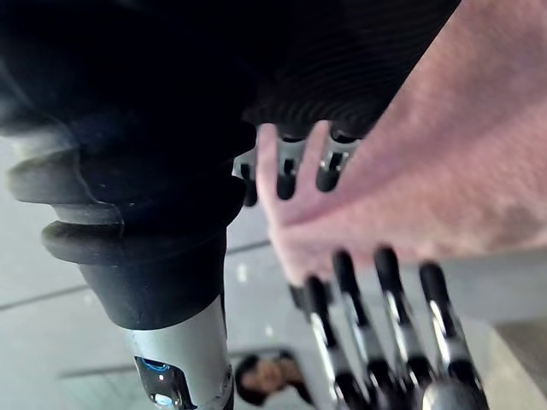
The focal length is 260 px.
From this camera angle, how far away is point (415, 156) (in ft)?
0.839

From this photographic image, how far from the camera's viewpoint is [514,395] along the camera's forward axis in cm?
29.5

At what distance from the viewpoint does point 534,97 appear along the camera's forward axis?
0.698ft

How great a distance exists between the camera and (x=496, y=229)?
11.05 inches

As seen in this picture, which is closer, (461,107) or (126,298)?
(126,298)

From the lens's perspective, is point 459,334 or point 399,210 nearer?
point 459,334

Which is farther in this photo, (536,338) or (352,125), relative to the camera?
(536,338)

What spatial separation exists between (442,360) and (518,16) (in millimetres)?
264

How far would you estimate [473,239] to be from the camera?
0.291m

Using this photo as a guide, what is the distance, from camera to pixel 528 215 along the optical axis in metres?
0.267

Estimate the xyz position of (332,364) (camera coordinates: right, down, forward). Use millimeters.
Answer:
(48, 109, 189)

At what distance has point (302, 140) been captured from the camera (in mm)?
154

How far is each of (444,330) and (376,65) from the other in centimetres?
18.5

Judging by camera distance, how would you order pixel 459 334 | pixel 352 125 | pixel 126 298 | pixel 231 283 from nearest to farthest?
pixel 126 298, pixel 352 125, pixel 459 334, pixel 231 283

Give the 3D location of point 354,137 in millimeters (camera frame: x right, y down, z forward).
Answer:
(43, -38, 127)

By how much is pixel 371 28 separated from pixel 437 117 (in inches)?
8.66

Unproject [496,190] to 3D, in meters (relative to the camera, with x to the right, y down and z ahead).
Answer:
(0.233, -0.025, 0.262)

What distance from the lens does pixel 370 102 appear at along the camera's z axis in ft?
0.301

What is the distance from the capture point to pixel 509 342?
1.134 feet

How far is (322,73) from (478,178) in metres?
0.272

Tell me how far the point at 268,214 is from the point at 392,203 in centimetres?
14.1

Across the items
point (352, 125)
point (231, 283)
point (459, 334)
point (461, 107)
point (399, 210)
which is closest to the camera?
point (352, 125)
